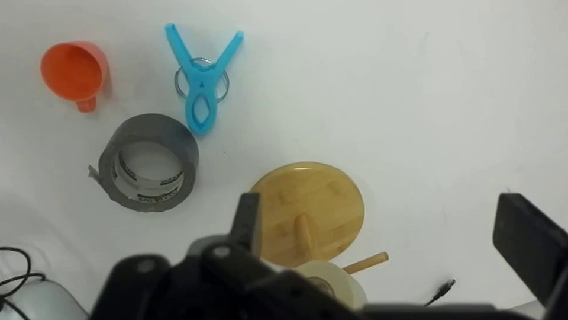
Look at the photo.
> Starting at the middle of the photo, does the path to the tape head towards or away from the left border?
Towards.
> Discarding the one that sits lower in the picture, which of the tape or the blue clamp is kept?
The blue clamp.
